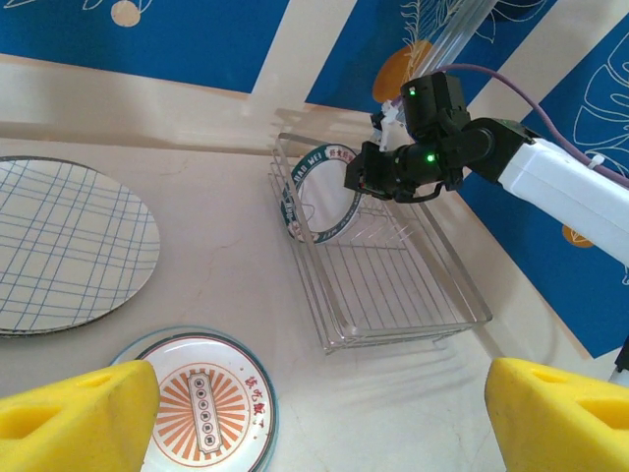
What distance separates the grey crosshatched plate from the camera (mm)? It may not be in the frame, in which case answer "not visible". Answer: Roughly 468 mm.
What's the distance from my viewpoint to the orange sunburst (mm)? It may not be in the frame, in which case answer "not visible". Answer: Roughly 436 mm.
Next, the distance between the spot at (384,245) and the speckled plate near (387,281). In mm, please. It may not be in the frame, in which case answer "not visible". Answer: not visible
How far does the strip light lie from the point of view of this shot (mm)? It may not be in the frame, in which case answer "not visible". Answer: not visible
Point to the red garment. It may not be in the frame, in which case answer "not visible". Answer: not visible
